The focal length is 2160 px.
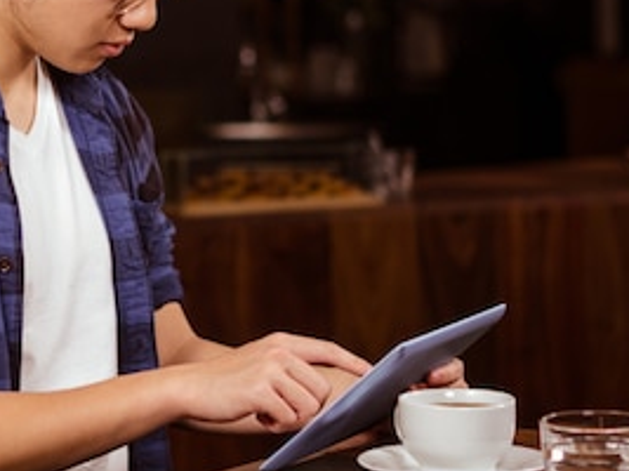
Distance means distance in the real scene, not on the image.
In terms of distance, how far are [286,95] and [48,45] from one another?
6.45 m

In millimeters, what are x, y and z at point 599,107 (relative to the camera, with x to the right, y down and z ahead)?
(1217, -551, 9349)

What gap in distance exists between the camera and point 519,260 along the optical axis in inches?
171

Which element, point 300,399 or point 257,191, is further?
point 257,191

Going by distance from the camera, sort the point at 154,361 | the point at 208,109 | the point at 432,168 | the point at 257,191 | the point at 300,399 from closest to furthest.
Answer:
the point at 300,399, the point at 154,361, the point at 257,191, the point at 208,109, the point at 432,168

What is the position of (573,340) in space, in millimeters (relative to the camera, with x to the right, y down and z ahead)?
(515, 208, 4372)

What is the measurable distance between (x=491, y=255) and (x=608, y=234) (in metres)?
0.25

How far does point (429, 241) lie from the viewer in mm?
4264

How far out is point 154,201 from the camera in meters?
2.74

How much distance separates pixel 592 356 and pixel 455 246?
37cm

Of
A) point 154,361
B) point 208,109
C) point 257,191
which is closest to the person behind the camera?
point 154,361

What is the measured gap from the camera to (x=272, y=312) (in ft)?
13.5

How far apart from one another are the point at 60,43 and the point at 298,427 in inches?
20.0

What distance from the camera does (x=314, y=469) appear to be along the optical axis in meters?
2.29

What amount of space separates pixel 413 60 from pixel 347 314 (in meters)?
5.25

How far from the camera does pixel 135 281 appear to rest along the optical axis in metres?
2.58

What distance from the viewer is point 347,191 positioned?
438cm

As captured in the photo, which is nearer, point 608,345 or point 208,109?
point 608,345

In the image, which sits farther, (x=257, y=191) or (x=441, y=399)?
(x=257, y=191)

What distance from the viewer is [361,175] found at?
4.47 metres

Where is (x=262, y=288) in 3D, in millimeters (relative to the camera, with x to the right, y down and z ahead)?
(-98, 101, 4113)

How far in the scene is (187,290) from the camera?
13.3 feet

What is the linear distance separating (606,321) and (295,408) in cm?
225
